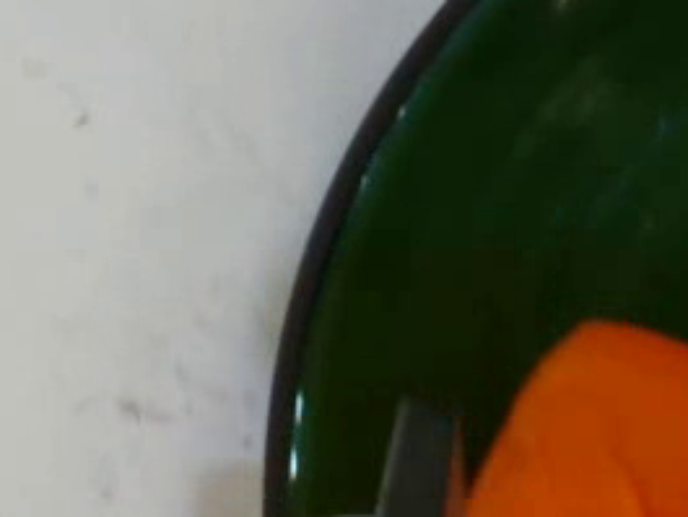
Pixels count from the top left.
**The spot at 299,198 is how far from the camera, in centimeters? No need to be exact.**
The spot at 299,198 sits about 27 cm away.

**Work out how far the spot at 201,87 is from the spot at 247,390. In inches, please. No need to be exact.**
Somewhere around 2 in.

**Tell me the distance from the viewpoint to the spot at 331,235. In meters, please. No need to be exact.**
Approximately 0.24 m.

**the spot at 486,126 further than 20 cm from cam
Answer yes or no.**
yes

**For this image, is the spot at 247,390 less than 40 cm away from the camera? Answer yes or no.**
yes

